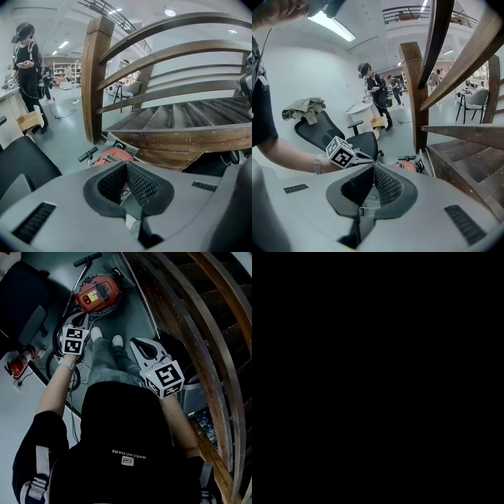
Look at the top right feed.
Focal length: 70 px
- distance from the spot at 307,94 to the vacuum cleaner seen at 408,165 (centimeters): 145.9
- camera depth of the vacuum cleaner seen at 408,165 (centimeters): 52.9
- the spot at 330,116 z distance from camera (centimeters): 110.7
